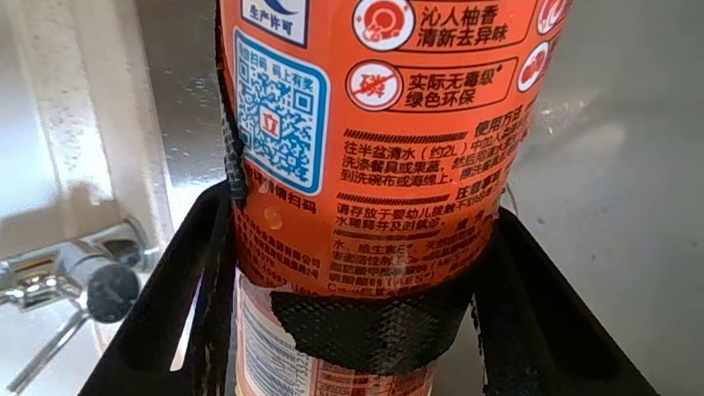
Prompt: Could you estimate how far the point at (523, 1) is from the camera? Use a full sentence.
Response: The point at (523, 1) appears at a camera distance of 0.080 m.

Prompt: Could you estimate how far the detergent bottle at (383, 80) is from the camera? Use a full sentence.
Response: The detergent bottle at (383, 80) appears at a camera distance of 0.081 m.

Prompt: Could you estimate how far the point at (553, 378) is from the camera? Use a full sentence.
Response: The point at (553, 378) appears at a camera distance of 0.086 m.

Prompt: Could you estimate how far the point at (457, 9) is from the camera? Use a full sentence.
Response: The point at (457, 9) appears at a camera distance of 0.076 m.

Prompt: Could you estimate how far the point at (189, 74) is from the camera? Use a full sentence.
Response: The point at (189, 74) appears at a camera distance of 0.437 m.

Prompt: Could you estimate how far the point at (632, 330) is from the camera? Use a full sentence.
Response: The point at (632, 330) appears at a camera distance of 0.425 m.

